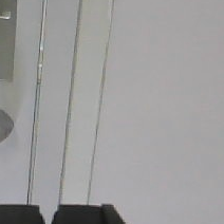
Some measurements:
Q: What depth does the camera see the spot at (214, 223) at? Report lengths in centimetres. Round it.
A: 62 centimetres
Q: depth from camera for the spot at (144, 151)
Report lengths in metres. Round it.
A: 0.57 metres
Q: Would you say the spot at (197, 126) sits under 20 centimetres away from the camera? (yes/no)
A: no
